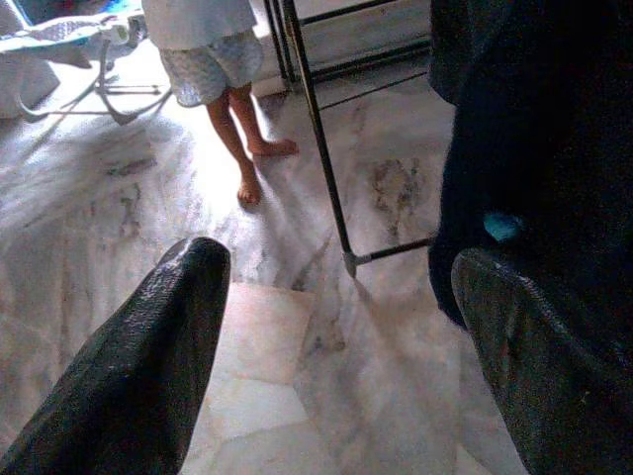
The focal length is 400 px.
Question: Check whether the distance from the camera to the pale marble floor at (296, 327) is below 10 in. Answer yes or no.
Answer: No.

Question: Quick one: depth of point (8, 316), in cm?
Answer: I'd say 98.4 cm.

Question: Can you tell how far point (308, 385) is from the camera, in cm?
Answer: 77.2 cm or so.

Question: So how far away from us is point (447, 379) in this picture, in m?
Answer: I'd say 0.736 m.

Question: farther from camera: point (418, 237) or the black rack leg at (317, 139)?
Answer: Point (418, 237) is the farther one.

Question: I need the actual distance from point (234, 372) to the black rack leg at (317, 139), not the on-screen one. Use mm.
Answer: roughly 492 mm

